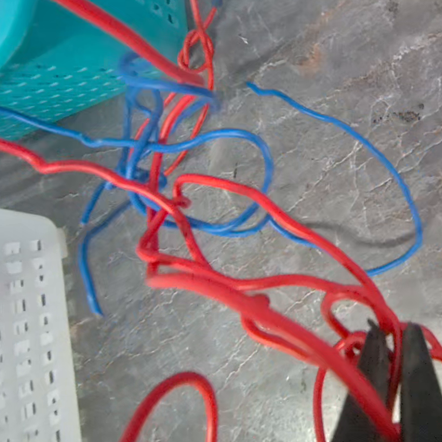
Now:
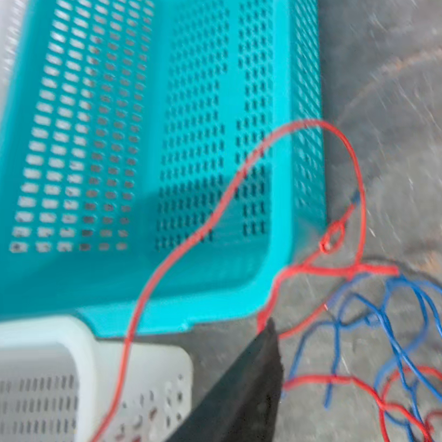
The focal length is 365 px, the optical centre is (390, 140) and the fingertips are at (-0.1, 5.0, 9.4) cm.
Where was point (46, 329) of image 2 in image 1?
out of view
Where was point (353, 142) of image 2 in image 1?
out of view
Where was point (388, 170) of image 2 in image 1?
out of view
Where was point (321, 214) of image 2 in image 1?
[176, 23]
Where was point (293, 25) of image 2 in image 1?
out of view
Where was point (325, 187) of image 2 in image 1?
out of view
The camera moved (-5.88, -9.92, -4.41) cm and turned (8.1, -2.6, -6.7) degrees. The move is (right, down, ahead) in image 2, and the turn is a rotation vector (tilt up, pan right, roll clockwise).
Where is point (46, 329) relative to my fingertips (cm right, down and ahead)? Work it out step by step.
Match in image 1: out of view, so can't triangulate
Depth by eye ≈ 20.9 cm
Right of the camera ≈ -19.8 cm
Down from the camera ≈ 10.2 cm
From the fingertips = (right, down, depth) - fingertips = (-19.8, 10.2, 20.9) - (-0.1, 5.0, 9.4) = (-19.7, 5.2, 11.5) cm
Between the fingers? no
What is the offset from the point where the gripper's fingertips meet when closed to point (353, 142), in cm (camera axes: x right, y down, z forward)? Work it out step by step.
Match in image 1: out of view, so can't triangulate
Depth by eye ≈ 29.8 cm
Right of the camera = (x - centre x) · depth / focal length = (353 - 390) · 29.8 / 365 = -3.0 cm
Down from the camera = (y - centre y) · depth / focal length = (142 - 140) · 29.8 / 365 = 0.2 cm
From the fingertips = (right, down, depth) - fingertips = (-3.0, 0.2, 29.8) - (-0.1, 5.0, 9.4) = (-2.9, -4.8, 20.4) cm
Between the fingers? no
